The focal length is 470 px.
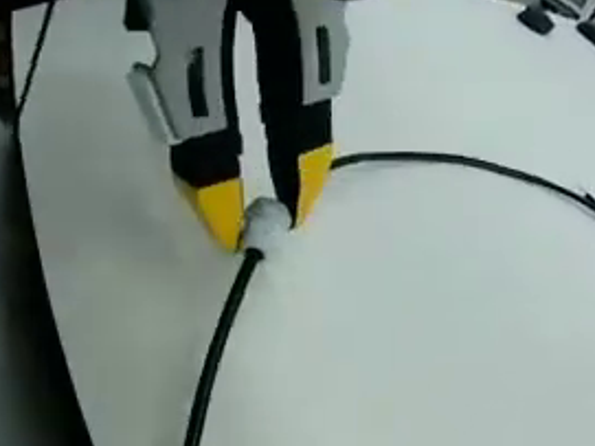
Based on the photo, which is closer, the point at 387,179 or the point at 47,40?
the point at 387,179

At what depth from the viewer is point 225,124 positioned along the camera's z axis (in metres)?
0.17

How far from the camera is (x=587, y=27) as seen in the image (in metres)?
0.83

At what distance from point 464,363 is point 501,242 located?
0.11 m

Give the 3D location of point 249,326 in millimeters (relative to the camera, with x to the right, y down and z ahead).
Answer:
(-25, 52, 230)

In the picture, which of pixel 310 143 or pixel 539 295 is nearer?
pixel 310 143

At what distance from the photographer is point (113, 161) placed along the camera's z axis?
0.938 ft

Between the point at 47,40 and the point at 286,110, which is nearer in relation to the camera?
the point at 286,110

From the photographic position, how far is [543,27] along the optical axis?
698 millimetres

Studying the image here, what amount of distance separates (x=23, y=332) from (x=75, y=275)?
0.04 metres

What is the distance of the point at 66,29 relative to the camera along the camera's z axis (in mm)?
394

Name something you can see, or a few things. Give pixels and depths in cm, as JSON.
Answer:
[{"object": "gland", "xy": [268, 231], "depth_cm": 20.5}]

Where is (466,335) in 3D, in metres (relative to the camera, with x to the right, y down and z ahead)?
(0.100, 0.062, 0.254)

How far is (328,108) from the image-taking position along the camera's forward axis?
199 mm

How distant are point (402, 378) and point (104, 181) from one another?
213 millimetres

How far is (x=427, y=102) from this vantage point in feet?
1.35

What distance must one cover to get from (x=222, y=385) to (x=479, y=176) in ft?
0.86

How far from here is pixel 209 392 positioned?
0.615 feet
